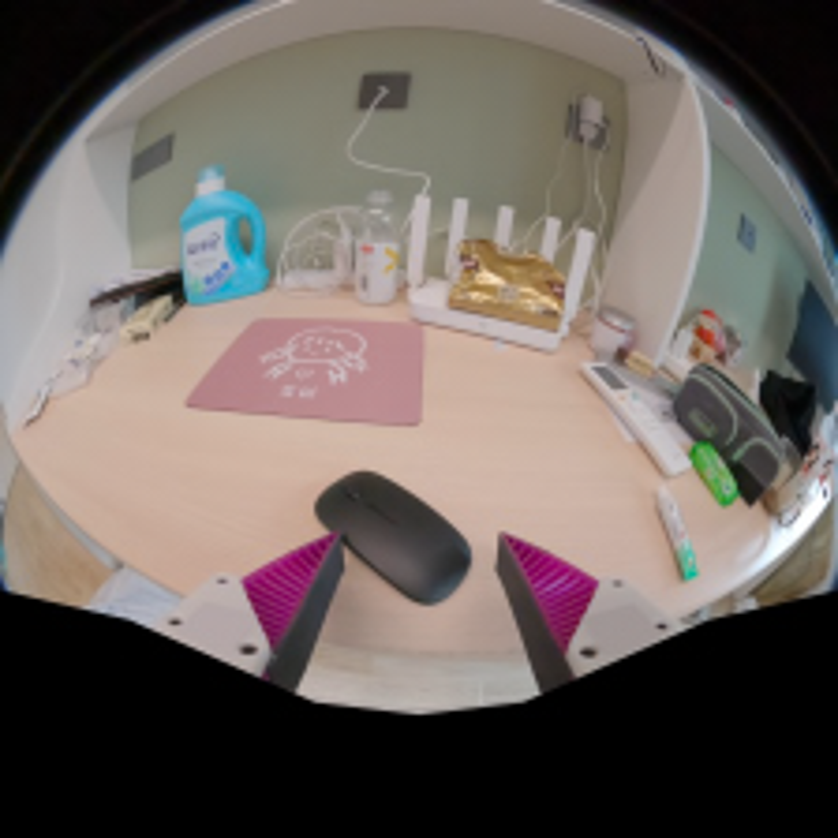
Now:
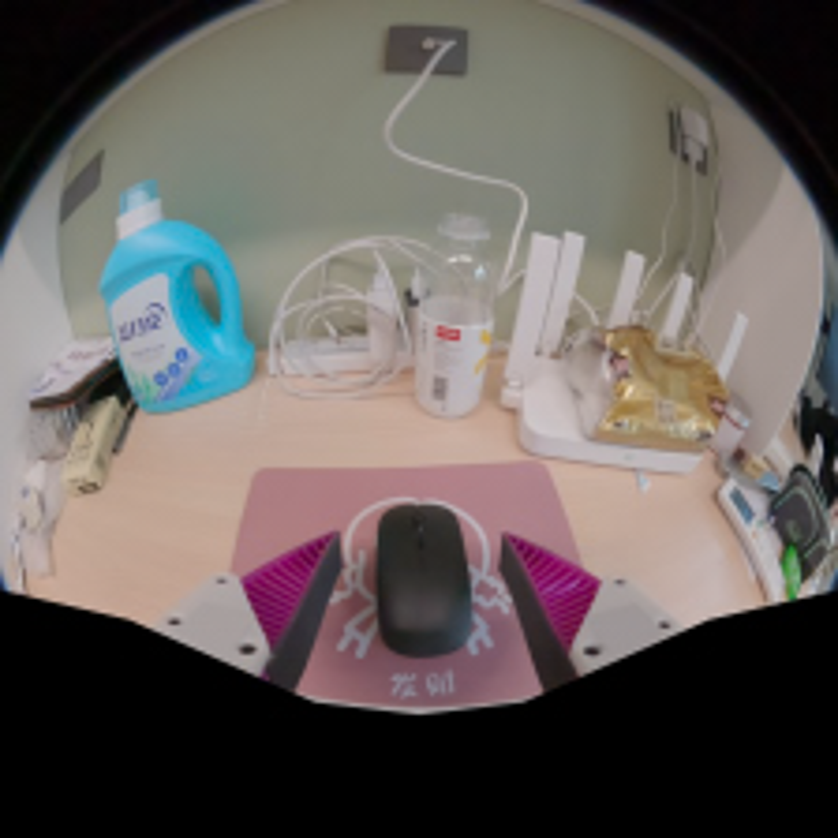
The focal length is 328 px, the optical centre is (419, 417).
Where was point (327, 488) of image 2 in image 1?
[290, 325]
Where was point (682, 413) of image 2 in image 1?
[524, 294]
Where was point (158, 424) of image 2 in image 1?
[199, 309]
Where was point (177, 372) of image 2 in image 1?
[220, 276]
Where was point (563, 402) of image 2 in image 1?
[443, 295]
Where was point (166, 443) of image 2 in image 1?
[203, 315]
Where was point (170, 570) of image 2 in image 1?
[187, 358]
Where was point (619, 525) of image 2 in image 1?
[464, 358]
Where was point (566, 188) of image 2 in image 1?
[471, 174]
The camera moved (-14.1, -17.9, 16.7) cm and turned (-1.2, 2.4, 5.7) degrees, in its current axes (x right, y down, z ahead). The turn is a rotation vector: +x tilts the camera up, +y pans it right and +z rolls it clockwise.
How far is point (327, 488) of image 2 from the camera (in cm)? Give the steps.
In image 1: (290, 325)
Lens distortion: too large to triangulate
Depth: about 25.5 cm
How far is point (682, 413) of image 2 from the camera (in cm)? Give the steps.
In image 1: (524, 294)
Lens distortion: too large to triangulate
Depth: about 22.9 cm
